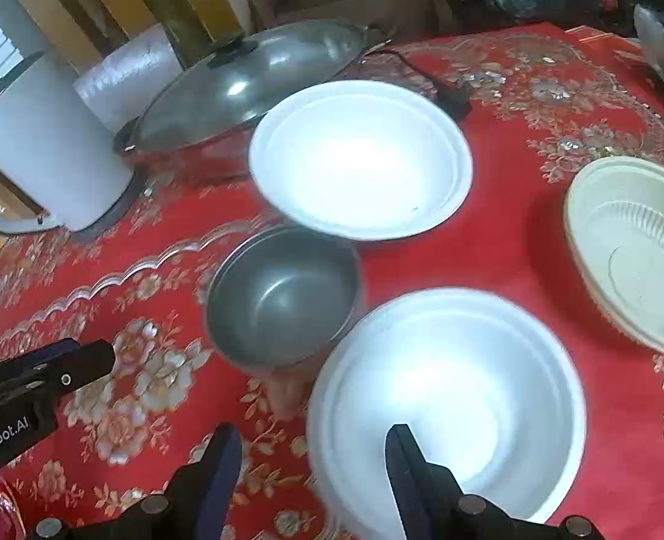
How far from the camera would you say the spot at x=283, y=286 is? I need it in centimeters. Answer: 26.4 centimeters.
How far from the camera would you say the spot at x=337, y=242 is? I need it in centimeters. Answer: 22.7 centimeters.
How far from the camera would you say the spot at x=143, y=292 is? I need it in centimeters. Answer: 32.3 centimeters.
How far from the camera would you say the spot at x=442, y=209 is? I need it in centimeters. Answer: 22.4 centimeters.
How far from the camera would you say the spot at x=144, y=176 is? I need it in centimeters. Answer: 45.0 centimeters.
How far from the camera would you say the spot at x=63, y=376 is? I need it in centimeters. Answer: 12.5 centimeters.
